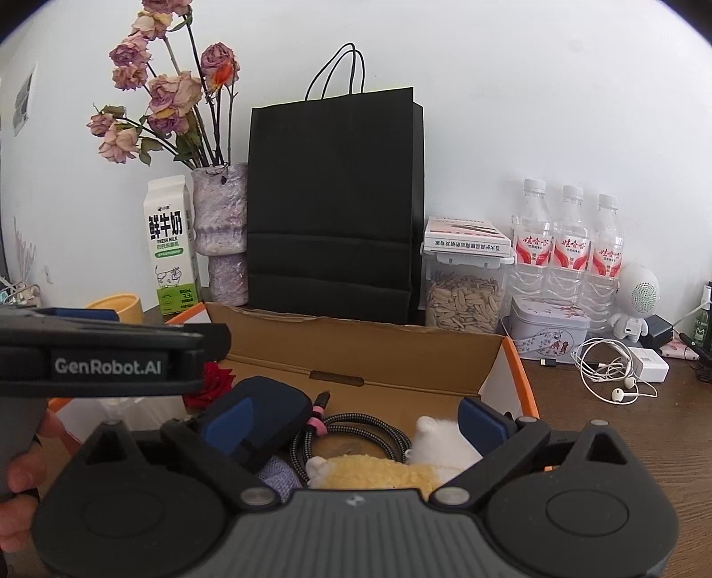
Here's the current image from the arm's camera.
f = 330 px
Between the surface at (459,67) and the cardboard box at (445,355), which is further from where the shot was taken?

The surface at (459,67)

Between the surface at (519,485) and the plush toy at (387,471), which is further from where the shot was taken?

The plush toy at (387,471)

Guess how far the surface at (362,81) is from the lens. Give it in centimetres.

40.7 cm

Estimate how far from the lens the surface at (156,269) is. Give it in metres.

0.475 m

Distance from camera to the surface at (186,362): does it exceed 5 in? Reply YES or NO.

NO

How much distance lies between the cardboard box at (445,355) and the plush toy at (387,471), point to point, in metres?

0.173 m

